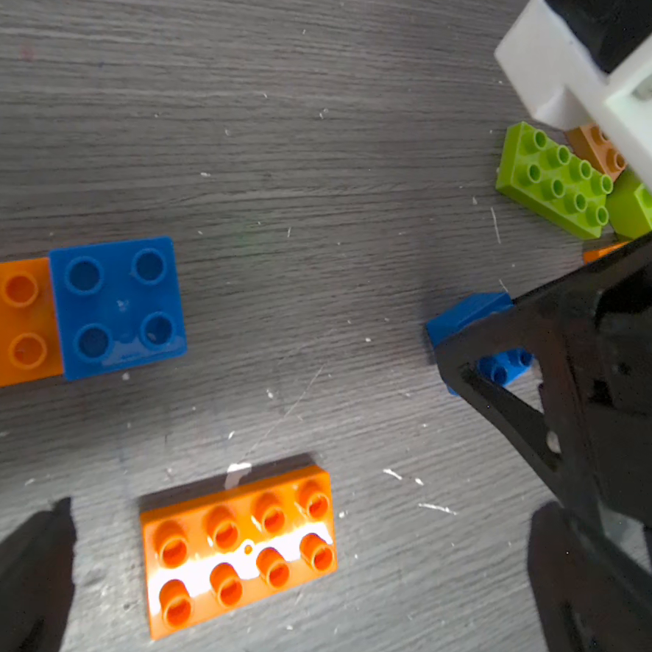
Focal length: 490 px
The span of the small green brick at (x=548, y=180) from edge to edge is 32 mm.
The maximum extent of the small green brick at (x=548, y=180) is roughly 61 mm.
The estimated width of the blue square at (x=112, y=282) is 31 mm.
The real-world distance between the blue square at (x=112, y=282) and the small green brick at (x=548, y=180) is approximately 200 mm.
